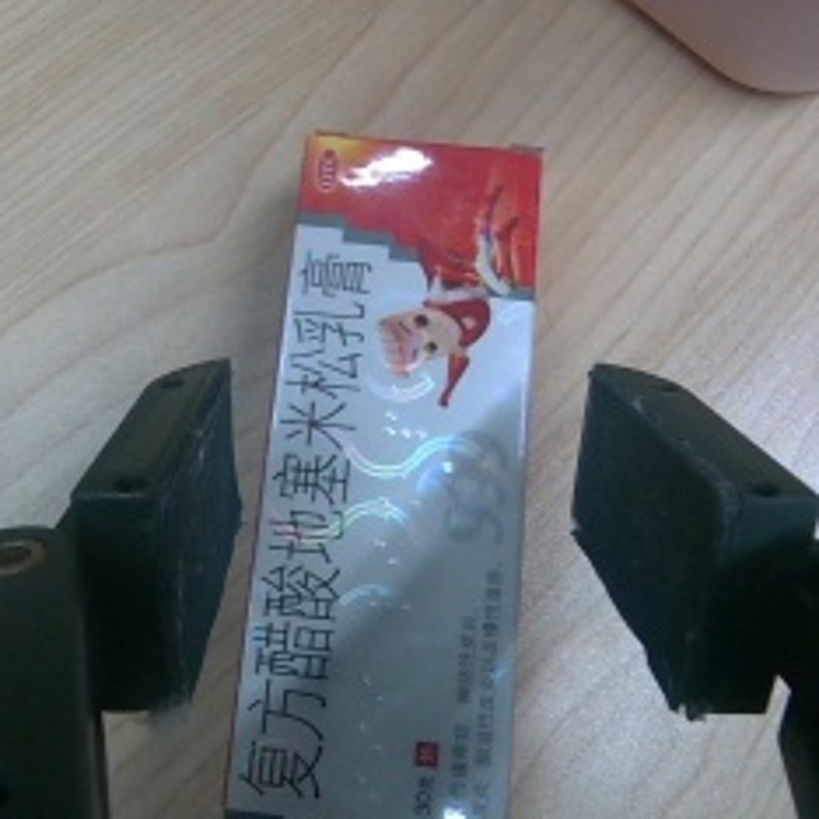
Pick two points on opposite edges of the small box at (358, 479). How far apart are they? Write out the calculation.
True size ≈ 3.9 cm
Edges: (262, 474), (524, 488)
Size in the image = √((524 − 262)² + (488 − 474)²) = 262 px
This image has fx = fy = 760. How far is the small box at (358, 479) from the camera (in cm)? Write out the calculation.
Distance from the camera = focal length × true size ÷ size in the image = 760 × 3.9 ÷ 262 = 11.3 cm
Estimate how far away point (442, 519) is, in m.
0.11
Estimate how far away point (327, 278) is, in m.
0.12
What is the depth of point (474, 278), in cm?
11.9
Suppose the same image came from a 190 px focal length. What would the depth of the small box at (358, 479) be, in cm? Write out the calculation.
Distance from the camera = focal length × true size ÷ size in the image = 190 × 3.9 ÷ 262 = 2.8 cm
